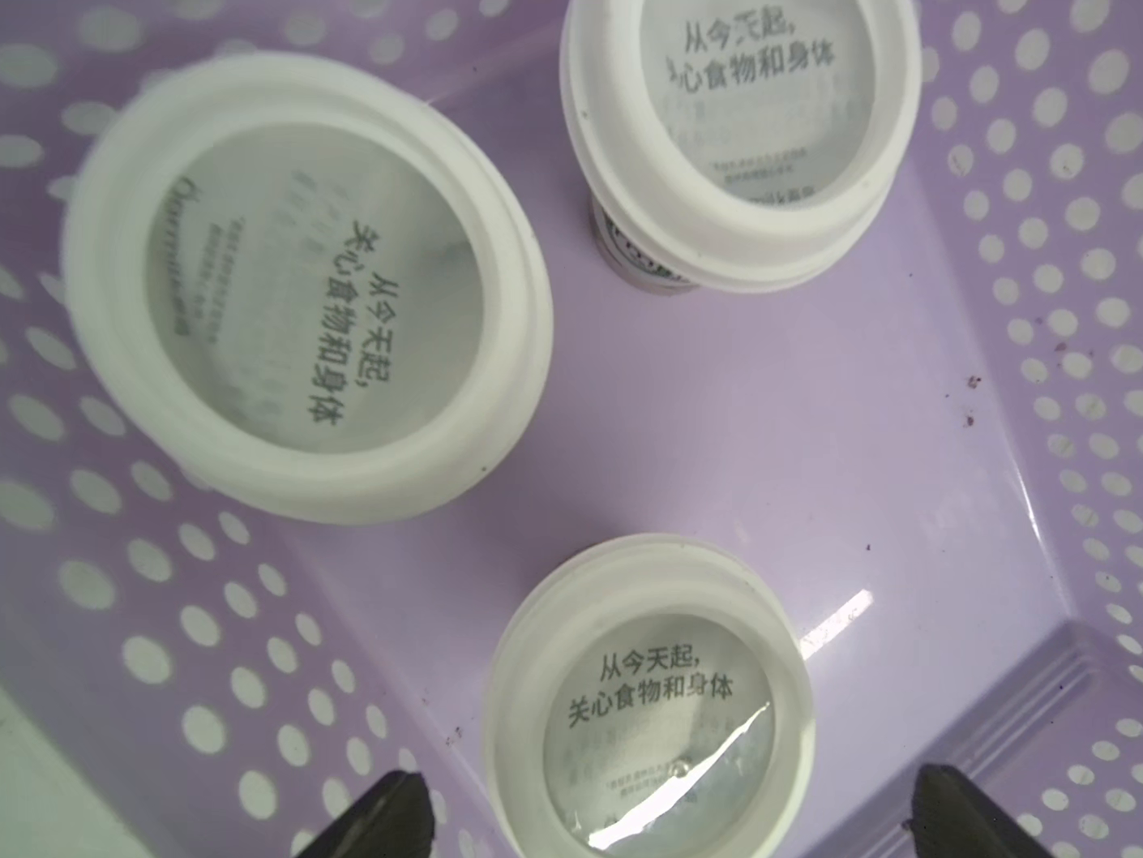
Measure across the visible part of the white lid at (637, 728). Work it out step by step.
Actual span: about 6.4 cm
Opposite edges: (482, 739), (813, 717)
Span in the image = sqrt((813 - 482)^2 + (739 - 717)^2) = 332 px
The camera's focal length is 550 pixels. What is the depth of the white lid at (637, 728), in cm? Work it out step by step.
Depth = focal length * actual span / span in the image = 550 * 6.4 / 332 = 10.6 cm
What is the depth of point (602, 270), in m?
0.168
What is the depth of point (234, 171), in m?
0.081
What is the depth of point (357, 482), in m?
0.087
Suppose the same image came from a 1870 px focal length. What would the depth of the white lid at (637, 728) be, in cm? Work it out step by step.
Depth = focal length * actual span / span in the image = 1870 * 6.4 / 332 = 36.0 cm
